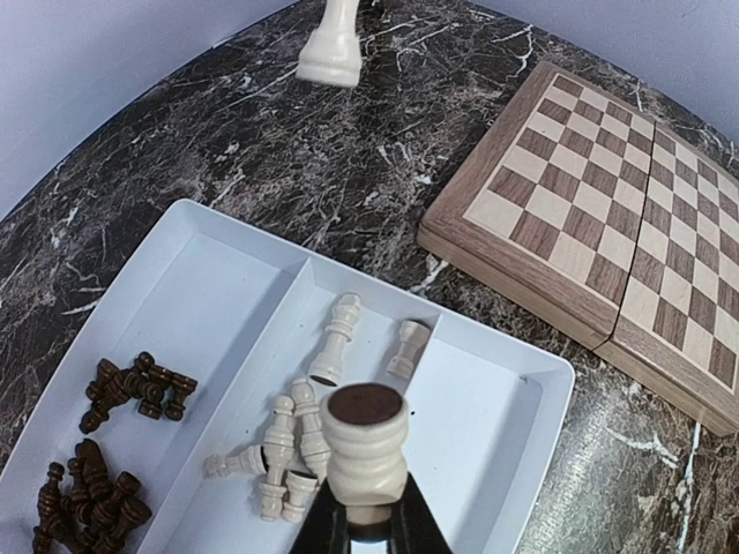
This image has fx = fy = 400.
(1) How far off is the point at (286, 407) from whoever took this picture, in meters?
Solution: About 0.202 m from the camera.
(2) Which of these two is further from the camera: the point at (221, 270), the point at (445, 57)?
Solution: Looks like the point at (445, 57).
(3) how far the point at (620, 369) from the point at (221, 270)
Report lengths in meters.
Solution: Looks like 0.277 m.
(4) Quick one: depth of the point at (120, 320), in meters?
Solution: Roughly 0.226 m.
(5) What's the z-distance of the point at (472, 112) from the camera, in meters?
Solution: Its depth is about 0.342 m.
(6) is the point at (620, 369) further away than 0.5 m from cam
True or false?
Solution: False.
